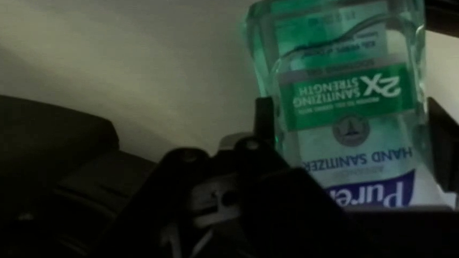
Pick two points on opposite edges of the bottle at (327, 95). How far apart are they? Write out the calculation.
Real span ≈ 5.7 cm
Opposite edges: (273, 100), (423, 88)
Span in pixels = √((423 - 273)² + (100 - 88)²) = 150 px
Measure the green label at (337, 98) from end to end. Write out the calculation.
Real span ≈ 4.8 cm
Opposite edges: (283, 108), (412, 85)
Span in pixels = √((412 - 283)² + (108 - 85)²) = 131 px
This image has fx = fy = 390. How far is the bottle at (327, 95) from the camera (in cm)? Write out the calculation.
Depth = focal length × real span / span in pixels = 390 × 5.7 / 150 = 14.8 cm
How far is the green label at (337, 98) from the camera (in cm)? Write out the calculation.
Depth = focal length × real span / span in pixels = 390 × 4.8 / 131 = 14.3 cm
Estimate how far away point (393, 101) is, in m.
0.145
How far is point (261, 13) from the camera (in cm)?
15.1
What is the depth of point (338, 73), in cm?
14.6
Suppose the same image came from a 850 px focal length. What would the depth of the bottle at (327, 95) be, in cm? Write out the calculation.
Depth = focal length × real span / span in pixels = 850 × 5.7 / 150 = 32.3 cm
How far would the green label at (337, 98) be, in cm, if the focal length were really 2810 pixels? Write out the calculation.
Depth = focal length × real span / span in pixels = 2810 × 4.8 / 131 = 103.0 cm
